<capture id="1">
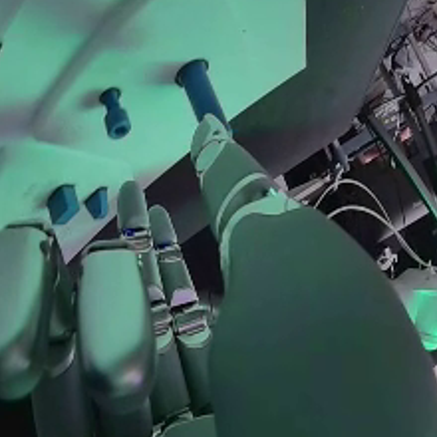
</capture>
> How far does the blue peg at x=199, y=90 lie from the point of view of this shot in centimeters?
Relative to the camera, the blue peg at x=199, y=90 sits at a depth of 14.5 cm.
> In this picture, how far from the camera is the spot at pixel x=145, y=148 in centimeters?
The image puts the spot at pixel x=145, y=148 at a depth of 21.0 cm.
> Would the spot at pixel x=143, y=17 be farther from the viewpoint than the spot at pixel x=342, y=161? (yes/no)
no
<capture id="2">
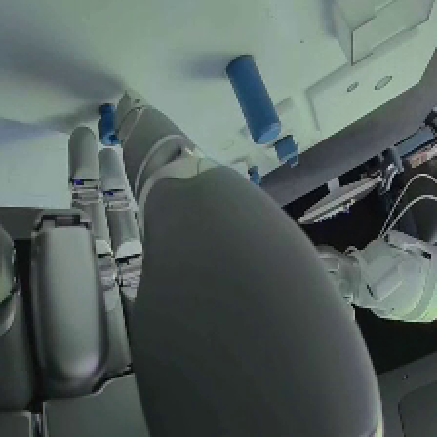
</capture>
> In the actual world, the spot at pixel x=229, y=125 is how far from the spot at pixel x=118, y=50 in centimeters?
The spot at pixel x=229, y=125 and the spot at pixel x=118, y=50 are 12.4 cm apart.
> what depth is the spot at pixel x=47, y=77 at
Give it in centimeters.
Along the camera's viewing axis, the spot at pixel x=47, y=77 is 9.6 cm out.
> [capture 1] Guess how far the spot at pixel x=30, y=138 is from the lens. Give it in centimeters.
The spot at pixel x=30, y=138 lies at roughly 12.8 cm from the camera.
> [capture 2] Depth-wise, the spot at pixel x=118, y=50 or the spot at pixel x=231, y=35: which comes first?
Between the spot at pixel x=118, y=50 and the spot at pixel x=231, y=35, the lens is nearest to the spot at pixel x=118, y=50.
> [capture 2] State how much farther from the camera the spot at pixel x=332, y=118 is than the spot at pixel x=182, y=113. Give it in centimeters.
How much farther the spot at pixel x=332, y=118 is than the spot at pixel x=182, y=113 from the camera: 10.4 cm.
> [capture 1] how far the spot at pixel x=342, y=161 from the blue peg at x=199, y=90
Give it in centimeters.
The vector from the spot at pixel x=342, y=161 to the blue peg at x=199, y=90 has a length of 116.0 cm.
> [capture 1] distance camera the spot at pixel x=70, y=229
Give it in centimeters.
The z-distance from the camera to the spot at pixel x=70, y=229 is 24.4 cm.
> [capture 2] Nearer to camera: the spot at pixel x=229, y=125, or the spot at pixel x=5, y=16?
Of the spot at pixel x=5, y=16 and the spot at pixel x=229, y=125, the one nearer the lens is the spot at pixel x=5, y=16.
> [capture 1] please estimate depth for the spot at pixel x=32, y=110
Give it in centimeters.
The depth of the spot at pixel x=32, y=110 is 11.6 cm.
